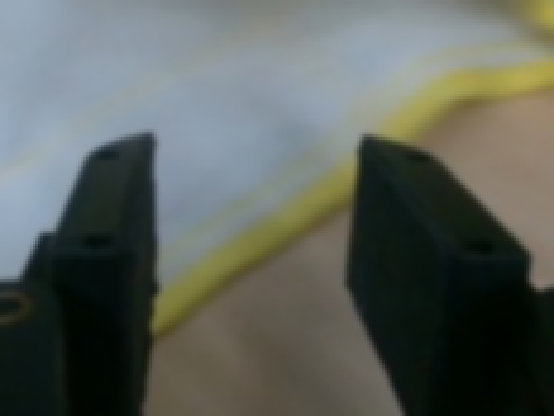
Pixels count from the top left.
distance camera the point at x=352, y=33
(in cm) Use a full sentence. The distance from the camera to the point at x=352, y=33 is 17.4 centimeters.
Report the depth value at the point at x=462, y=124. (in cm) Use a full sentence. Seen from the camera, the point at x=462, y=124 lies at a depth of 17.3 centimeters.
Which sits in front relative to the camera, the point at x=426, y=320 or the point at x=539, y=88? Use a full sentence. Looking at the point at x=426, y=320 and the point at x=539, y=88, what sits nearer the lens is the point at x=426, y=320.
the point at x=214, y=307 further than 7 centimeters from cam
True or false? true
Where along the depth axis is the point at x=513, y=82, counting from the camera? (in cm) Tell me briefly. The depth of the point at x=513, y=82 is 17.9 centimeters.
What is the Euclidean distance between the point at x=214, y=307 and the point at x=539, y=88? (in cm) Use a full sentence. The point at x=214, y=307 and the point at x=539, y=88 sit about 9.8 centimeters from each other.
